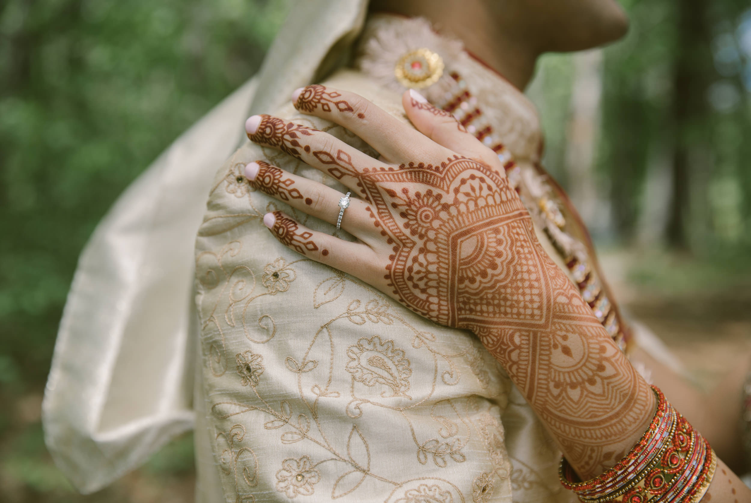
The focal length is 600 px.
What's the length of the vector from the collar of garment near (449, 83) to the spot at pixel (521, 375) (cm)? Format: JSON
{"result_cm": 16.4}
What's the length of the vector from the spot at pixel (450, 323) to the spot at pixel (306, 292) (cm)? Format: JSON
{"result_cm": 7.0}
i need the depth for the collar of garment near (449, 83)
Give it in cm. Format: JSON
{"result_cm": 33.9}
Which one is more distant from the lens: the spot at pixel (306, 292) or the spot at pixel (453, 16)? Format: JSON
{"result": "spot at pixel (453, 16)"}
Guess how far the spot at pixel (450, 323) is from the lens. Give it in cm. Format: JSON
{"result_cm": 28.9}
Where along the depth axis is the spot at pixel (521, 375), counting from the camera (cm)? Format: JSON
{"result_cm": 28.7}
